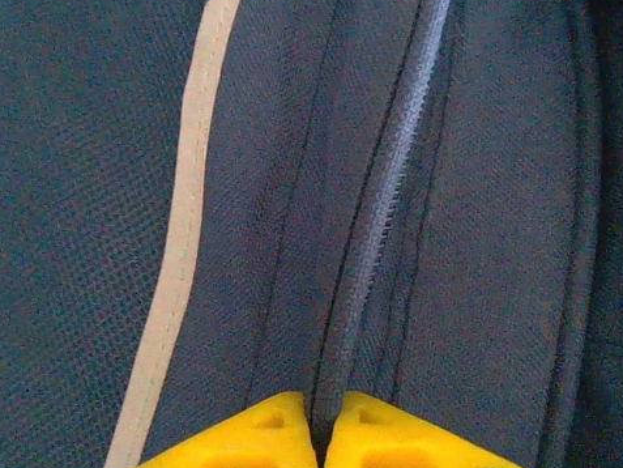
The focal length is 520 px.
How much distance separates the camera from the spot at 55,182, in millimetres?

146

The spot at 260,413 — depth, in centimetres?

8.2

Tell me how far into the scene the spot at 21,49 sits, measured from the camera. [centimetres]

15.9

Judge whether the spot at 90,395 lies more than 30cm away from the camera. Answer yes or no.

No

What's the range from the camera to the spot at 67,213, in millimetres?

143

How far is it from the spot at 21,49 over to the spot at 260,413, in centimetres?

14.2

